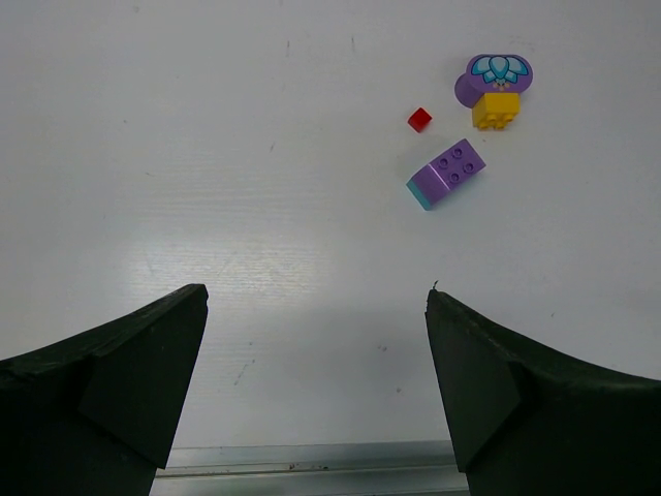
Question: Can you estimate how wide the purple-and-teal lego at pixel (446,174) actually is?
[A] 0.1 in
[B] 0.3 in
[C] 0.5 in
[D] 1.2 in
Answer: [D] 1.2 in

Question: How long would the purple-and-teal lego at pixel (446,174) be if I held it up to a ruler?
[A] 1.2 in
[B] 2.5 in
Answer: [B] 2.5 in

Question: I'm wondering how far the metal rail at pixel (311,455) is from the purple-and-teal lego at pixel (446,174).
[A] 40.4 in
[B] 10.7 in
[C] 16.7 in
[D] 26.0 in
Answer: [B] 10.7 in

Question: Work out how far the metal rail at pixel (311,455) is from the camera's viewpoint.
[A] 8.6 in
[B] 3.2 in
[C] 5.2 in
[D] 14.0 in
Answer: [D] 14.0 in

